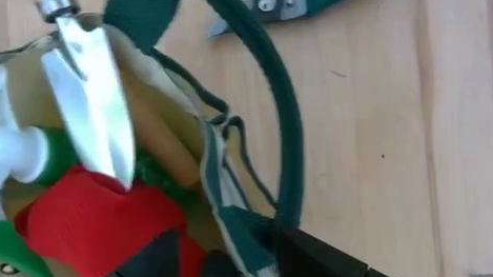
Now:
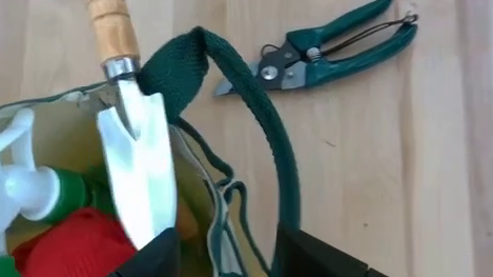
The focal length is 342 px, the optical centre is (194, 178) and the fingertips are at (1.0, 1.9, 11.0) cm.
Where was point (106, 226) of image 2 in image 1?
[102, 184]
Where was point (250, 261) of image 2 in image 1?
[254, 194]
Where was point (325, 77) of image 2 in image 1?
[329, 0]
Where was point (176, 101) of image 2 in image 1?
[148, 31]
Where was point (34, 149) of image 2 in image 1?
[13, 107]
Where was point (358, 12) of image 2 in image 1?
out of view
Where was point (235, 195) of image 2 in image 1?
[234, 131]
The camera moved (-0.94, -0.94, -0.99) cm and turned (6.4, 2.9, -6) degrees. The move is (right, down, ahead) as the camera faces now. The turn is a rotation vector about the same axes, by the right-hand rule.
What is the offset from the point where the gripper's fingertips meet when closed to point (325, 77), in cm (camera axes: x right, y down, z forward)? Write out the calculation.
Same point in image 1: (329, 0)
Lens distortion: small, but the point shifts too little to triangulate reliably
Depth ~ 26.3 cm
Right of the camera = (x - centre x) * depth / focal length = (325 - 194) * 26.3 / 342 = 10.1 cm
Down from the camera = (y - centre y) * depth / focal length = (77 - 178) * 26.3 / 342 = -7.8 cm
Offset = (right, down, depth) - fingertips = (10.1, -7.8, 26.3) - (1.0, 1.9, 11.0) = (9.1, -9.7, 15.3) cm
Between the fingers? no
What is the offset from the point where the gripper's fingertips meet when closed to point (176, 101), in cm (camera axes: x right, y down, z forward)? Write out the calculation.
Same point in image 1: (148, 31)
Lens distortion: small
Corrected for the turn = (148, 31) rotated by (-6.4, -2.9, 6) degrees = (146, 69)
Disparity in y = 69 - 101 = -32 px
Pixels from centre = 69 - 178 = -109 px
Depth = (focal length * move down - pixels from centre * move ahead) / disparity = (342 * (-0.94) - (-109) * (-0.99)) / (-32) = (-321.48 - 107.91) / (-32) = -429.39 / (-32) = 13.4 cm
Right of the camera = (x - centre x) * depth / focal length = (176 - 194) * 13.4 / 342 = -0.7 cm
Down from the camera = (y - centre y) * depth / focal length = (101 - 178) * 13.4 / 342 = -3.0 cm
Offset = (right, down, depth) - fingertips = (-0.7, -3.0, 13.4) - (1.0, 1.9, 11.0) = (-1.7, -4.9, 2.4) cm
Between the fingers? no
